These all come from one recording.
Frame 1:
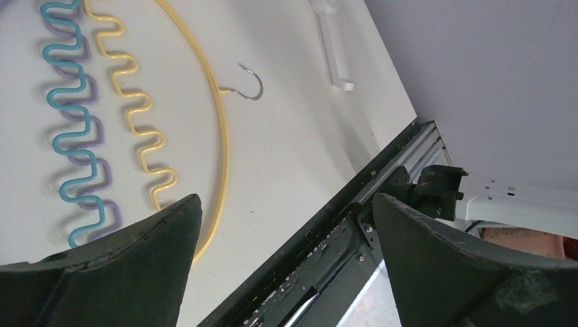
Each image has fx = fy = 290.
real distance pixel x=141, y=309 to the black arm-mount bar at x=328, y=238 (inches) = 16.3
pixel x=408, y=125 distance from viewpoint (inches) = 28.2
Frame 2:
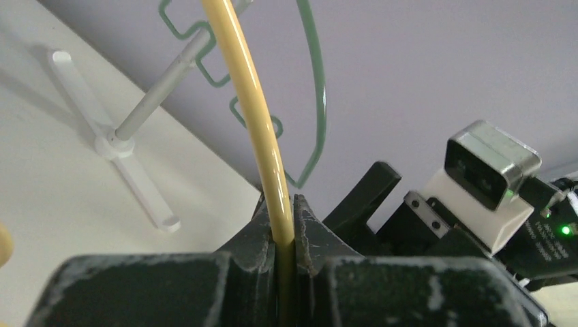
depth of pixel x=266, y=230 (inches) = 3.7
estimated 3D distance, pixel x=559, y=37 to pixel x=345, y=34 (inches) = 13.5
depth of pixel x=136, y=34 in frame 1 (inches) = 14.2
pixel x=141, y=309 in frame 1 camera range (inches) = 3.5
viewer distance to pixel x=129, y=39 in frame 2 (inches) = 24.3
